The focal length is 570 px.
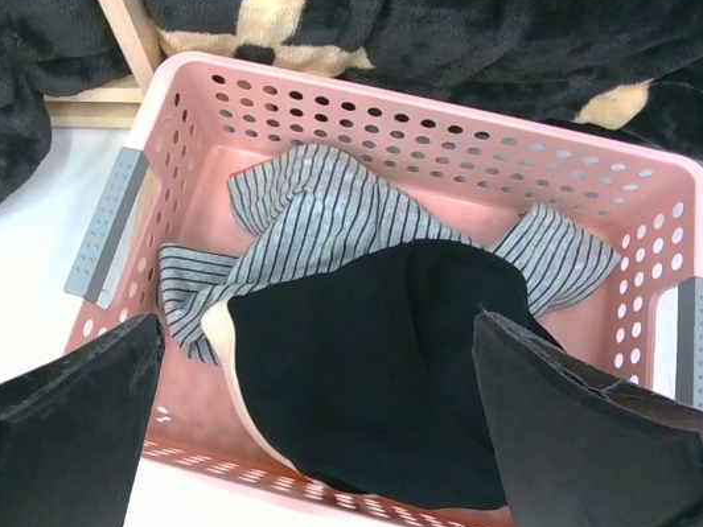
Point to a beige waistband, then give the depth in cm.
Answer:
(221, 334), 30.0 cm

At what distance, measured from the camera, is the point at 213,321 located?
30.4cm

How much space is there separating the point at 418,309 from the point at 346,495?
9.7cm

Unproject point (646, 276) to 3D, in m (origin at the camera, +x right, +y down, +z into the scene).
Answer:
(0.159, 0.007, 0.316)

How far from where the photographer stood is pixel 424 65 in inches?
12.13

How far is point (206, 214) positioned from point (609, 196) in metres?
0.240

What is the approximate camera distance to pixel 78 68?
304 millimetres

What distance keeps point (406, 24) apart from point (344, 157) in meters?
0.082

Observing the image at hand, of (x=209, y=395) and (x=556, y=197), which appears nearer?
(x=209, y=395)

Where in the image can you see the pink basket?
(556, 168)

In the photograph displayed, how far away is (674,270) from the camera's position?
0.294 m

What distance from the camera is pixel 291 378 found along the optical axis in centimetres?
26.4

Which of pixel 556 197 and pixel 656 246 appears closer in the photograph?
pixel 656 246

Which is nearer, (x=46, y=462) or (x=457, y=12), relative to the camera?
(x=46, y=462)

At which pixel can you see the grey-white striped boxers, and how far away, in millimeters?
[319, 222], 295 millimeters

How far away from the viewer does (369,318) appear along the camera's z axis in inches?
10.10

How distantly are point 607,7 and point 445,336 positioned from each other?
0.577 ft

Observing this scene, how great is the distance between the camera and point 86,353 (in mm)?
109

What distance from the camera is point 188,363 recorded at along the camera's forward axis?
0.324m

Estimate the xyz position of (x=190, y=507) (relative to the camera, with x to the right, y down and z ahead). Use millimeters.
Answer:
(-87, 132, 304)
